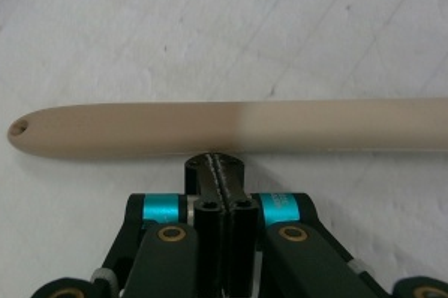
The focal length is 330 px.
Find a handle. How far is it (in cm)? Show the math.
Location: (250, 128)
Edge pixels: (251, 102), (252, 151)
Apparent size = √((252 - 251)² + (151 - 102)²) = 49 px
Real size ≈ 1.4 cm
Distance = focal length × real size / apparent size = 330 × 1.4 / 49 = 9.4 cm
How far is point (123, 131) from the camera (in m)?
0.124
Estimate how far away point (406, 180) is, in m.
0.087
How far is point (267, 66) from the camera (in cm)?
11.7
